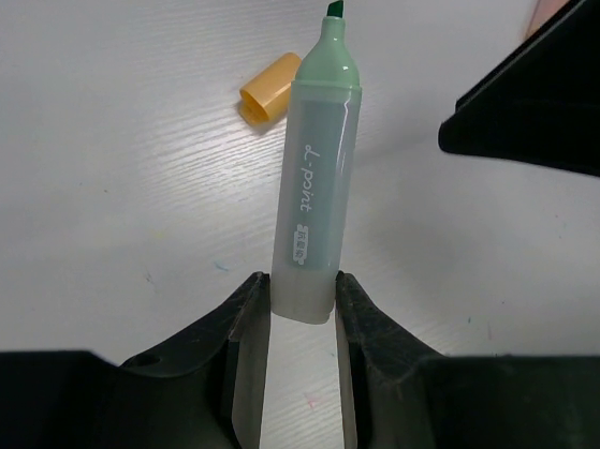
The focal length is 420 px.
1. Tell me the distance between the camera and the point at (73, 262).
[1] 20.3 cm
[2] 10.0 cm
1
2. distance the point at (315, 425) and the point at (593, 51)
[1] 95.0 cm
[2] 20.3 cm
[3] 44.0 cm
2
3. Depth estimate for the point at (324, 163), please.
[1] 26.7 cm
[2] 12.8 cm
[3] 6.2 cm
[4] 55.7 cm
2
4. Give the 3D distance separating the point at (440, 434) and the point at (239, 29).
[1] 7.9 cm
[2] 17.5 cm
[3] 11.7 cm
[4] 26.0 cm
4
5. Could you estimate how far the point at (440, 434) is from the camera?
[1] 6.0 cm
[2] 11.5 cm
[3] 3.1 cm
3
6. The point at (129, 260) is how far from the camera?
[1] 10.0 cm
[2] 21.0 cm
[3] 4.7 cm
2
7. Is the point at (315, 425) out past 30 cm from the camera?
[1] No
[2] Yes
1
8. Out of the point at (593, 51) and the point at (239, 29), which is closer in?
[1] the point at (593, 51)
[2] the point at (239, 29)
1
